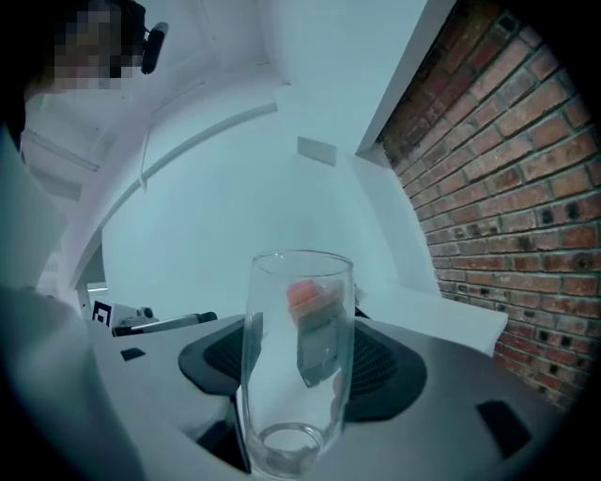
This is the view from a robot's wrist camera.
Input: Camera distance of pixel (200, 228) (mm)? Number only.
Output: 732
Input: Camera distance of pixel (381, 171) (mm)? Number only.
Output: 598
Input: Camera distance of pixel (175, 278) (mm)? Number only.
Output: 698
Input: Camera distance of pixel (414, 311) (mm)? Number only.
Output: 353
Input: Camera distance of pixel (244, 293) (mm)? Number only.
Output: 684
